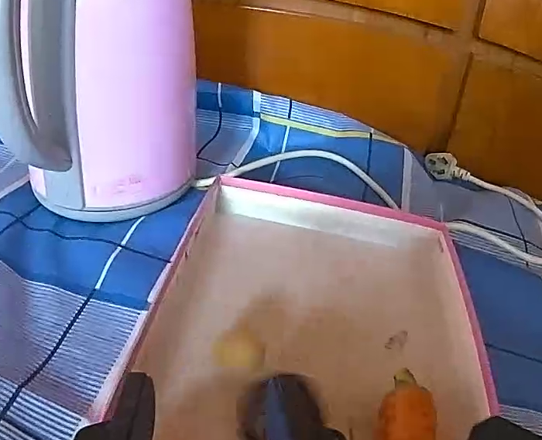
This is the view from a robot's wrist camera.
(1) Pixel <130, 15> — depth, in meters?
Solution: 0.28
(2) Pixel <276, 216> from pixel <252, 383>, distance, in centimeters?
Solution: 16
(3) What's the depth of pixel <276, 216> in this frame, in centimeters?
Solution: 37
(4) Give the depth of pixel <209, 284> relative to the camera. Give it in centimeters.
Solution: 30
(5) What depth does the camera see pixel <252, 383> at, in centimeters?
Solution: 24
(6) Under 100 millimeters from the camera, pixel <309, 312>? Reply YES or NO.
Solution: NO
